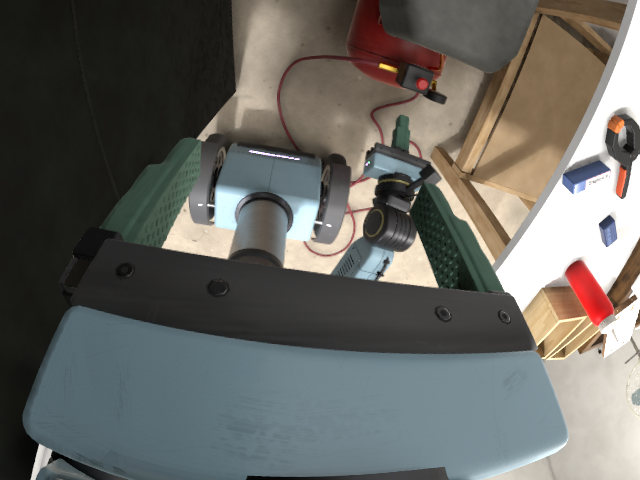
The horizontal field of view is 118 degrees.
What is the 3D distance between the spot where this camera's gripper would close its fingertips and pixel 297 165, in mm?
942

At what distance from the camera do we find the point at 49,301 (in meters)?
0.24

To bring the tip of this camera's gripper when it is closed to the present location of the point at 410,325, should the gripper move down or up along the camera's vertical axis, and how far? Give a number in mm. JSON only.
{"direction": "down", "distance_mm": 50}

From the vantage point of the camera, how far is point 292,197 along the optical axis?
0.99m

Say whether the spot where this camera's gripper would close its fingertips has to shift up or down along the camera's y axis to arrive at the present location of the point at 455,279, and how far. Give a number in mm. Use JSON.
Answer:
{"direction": "down", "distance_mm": 47}

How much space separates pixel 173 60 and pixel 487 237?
93.7cm

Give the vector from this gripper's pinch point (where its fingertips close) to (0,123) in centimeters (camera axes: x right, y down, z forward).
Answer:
(-28.2, -7.3, 0.8)

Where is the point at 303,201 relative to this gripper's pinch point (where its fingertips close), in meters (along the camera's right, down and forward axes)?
(-0.050, -0.092, 0.847)

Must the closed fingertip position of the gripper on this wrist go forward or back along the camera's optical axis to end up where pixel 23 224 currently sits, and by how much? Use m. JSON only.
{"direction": "forward", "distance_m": 0.055}

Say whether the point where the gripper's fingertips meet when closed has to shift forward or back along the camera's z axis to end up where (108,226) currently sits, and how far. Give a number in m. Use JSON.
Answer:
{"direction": "back", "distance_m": 0.070}

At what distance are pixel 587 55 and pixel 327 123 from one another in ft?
3.51

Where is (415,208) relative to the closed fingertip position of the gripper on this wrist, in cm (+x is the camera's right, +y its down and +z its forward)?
(5.3, 1.5, 0.7)

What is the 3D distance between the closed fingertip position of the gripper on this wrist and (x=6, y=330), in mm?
307

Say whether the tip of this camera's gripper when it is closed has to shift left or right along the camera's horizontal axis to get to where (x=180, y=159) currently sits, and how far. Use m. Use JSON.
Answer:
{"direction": "left", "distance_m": 0.054}

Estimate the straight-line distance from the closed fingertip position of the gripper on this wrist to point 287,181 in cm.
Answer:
88.8

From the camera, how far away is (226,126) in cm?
117.2

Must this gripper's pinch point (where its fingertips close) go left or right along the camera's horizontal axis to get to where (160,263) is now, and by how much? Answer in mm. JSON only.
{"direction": "left", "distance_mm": 30}

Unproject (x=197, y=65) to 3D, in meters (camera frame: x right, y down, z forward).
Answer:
(-0.303, -0.431, 0.646)

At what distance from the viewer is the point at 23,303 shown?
200 mm

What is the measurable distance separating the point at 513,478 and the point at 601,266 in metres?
3.32
